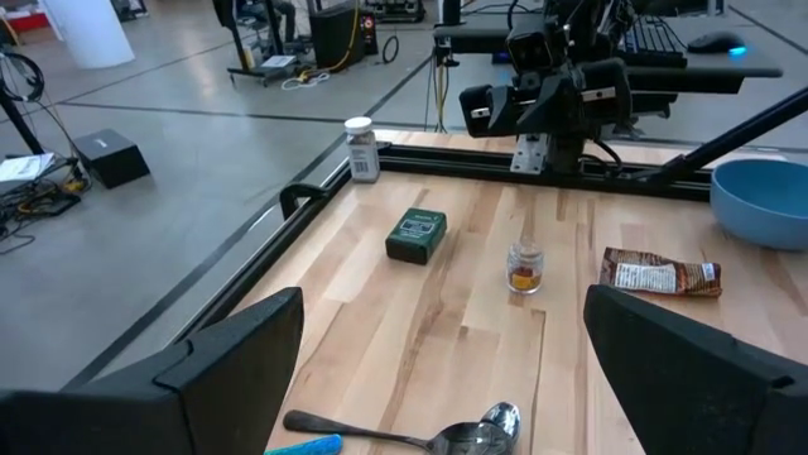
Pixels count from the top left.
1. Left or right of the gripper: the small jar?
A) left
B) right
B
2. Please estimate how far the green box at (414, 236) lies ahead of the gripper tips along its pointing axis.
A) 7.3 inches
B) 3.3 inches
C) 16.0 inches
C
3. What's the approach distance from the fingertips to the small jar?
A) 21.6 inches
B) 62.6 inches
C) 12.7 inches
D) 36.8 inches
C
4. Are the gripper and the green box aligned to within 2 inches?
A) Yes
B) No
B
